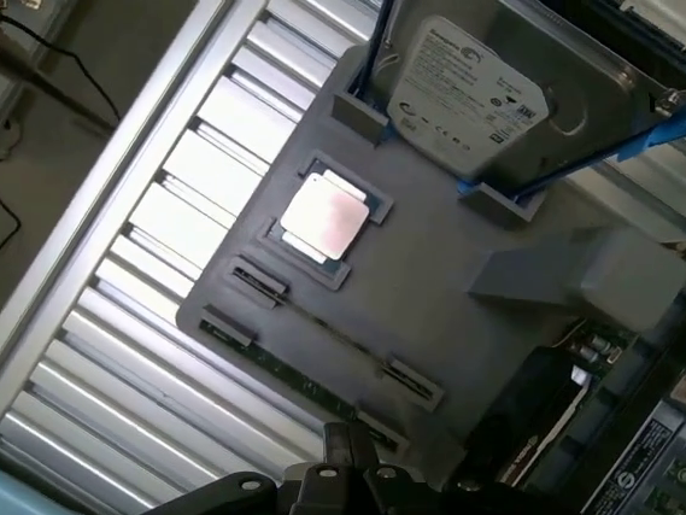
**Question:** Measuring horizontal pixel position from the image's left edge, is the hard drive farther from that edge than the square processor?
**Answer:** yes

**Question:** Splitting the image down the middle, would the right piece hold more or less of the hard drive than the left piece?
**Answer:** more

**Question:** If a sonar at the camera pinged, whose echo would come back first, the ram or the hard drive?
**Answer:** the hard drive

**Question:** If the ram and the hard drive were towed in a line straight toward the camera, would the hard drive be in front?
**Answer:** yes

